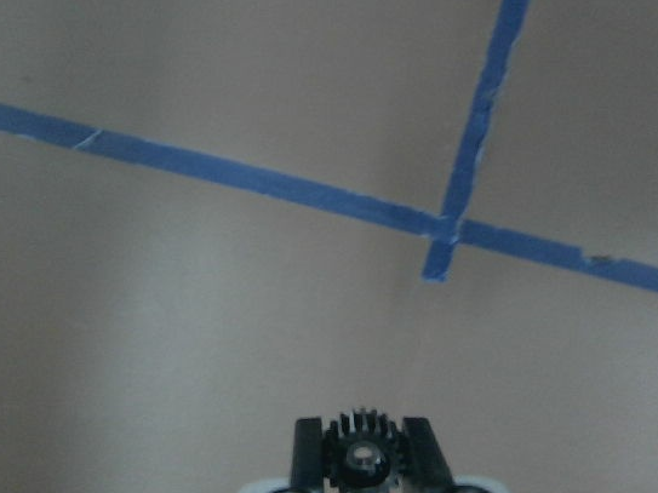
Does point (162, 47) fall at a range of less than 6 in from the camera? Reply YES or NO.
NO

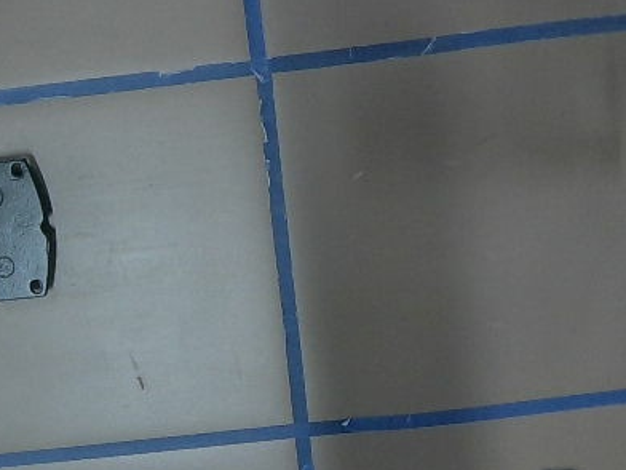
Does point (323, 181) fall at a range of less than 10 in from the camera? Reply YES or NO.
NO

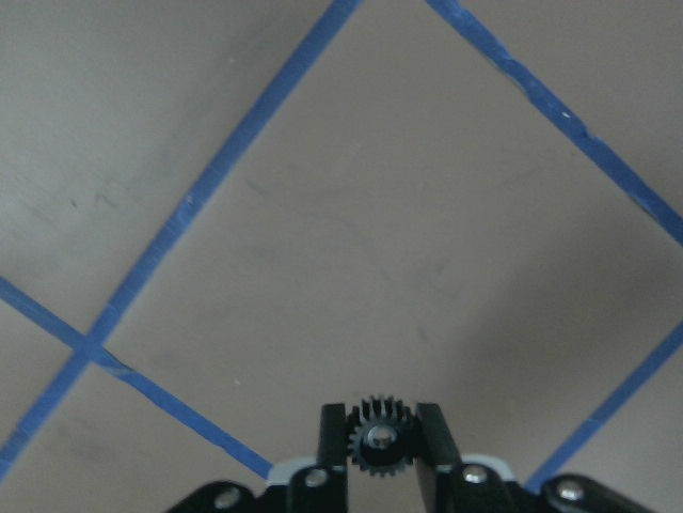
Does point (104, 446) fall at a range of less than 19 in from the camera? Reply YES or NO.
YES

